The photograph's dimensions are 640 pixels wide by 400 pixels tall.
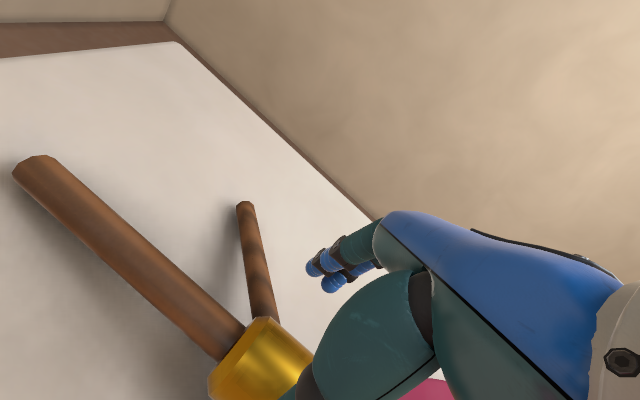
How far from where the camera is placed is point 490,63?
4.782 feet

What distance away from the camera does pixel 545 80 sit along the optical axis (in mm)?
1442

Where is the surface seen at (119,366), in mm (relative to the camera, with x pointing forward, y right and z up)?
(178, -125, -104)

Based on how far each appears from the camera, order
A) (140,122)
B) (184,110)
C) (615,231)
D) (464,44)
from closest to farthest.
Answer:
(140,122) → (184,110) → (464,44) → (615,231)

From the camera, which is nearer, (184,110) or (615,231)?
(184,110)

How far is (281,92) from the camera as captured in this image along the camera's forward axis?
5.850 ft

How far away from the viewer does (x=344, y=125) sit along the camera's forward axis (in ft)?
5.91

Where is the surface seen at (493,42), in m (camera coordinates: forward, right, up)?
(1.410, 0.853, 0.774)

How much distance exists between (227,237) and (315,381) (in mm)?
218

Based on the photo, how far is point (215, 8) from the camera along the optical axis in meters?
1.62

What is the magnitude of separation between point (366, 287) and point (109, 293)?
194mm

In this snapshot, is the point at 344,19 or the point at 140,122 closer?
the point at 140,122

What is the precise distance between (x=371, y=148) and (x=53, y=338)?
1788mm

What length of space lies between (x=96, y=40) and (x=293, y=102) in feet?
3.23

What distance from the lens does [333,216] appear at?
0.44m

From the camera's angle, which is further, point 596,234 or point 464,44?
point 596,234

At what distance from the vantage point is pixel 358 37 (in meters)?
1.53

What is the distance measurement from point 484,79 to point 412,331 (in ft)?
5.84

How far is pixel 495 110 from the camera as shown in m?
1.56

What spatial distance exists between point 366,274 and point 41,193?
351mm

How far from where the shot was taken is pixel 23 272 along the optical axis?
0.17 metres

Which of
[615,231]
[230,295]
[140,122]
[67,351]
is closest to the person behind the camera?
[67,351]

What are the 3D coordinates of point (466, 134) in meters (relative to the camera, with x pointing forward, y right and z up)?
(1.661, 0.849, 0.379)
